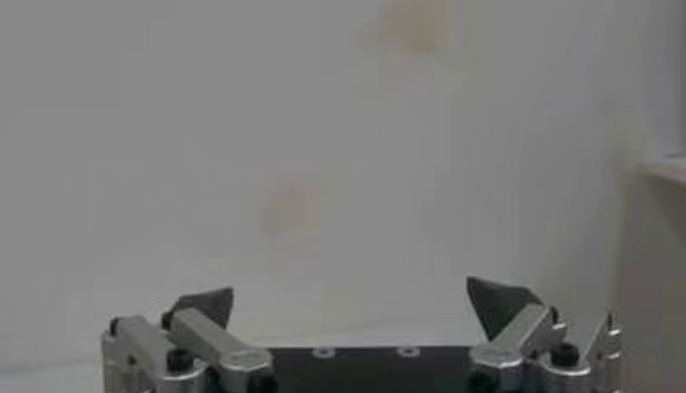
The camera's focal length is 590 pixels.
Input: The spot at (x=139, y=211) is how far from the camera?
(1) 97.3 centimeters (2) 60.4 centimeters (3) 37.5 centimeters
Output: 2
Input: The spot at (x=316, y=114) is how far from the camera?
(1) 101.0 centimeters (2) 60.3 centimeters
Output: 2
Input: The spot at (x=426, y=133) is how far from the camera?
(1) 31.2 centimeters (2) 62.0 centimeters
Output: 2
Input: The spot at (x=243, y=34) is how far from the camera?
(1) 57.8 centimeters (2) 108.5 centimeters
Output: 1
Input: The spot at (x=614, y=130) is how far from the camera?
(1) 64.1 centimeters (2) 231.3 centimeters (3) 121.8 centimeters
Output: 1
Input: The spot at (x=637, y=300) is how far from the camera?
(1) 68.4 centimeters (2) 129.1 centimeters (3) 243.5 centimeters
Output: 1
